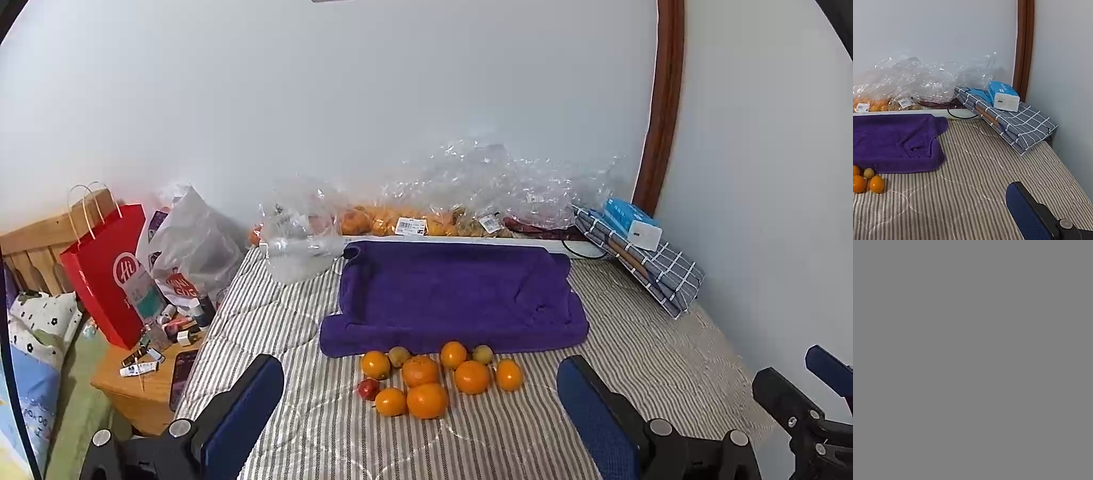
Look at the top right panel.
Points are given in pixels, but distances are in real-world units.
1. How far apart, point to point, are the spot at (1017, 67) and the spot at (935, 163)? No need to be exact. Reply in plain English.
Somewhere around 23 inches.
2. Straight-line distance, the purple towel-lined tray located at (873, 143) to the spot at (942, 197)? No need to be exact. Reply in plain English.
Close to 10 inches.
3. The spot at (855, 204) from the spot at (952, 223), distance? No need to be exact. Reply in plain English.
Just about 8 inches.
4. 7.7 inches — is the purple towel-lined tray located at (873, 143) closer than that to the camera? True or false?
false
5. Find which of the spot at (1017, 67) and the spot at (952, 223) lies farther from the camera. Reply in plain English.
The more distant is the spot at (1017, 67).
